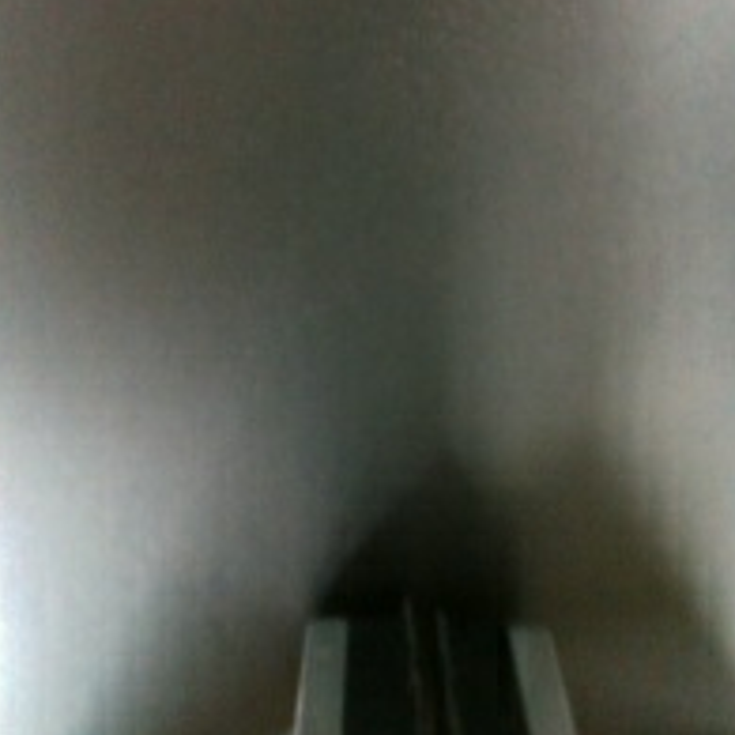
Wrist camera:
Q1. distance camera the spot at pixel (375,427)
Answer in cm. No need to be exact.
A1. 7cm

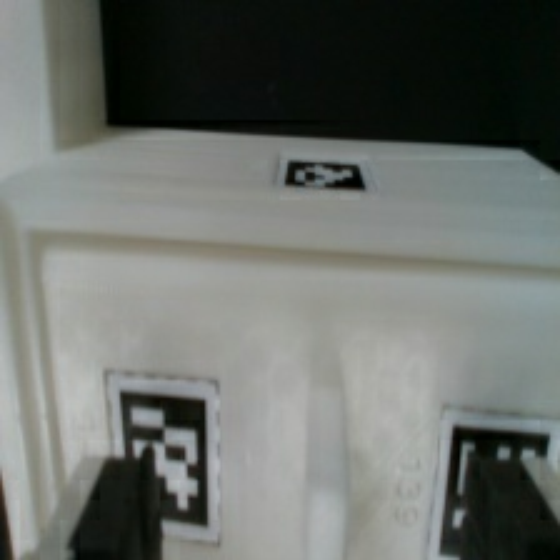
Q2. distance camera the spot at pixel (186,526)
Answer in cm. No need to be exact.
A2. 10cm

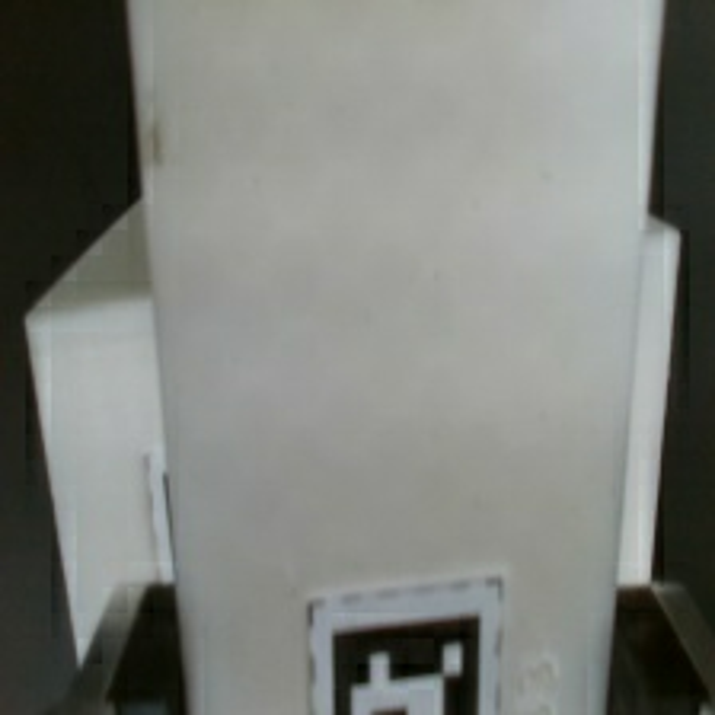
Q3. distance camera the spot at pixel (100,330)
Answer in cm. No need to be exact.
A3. 10cm

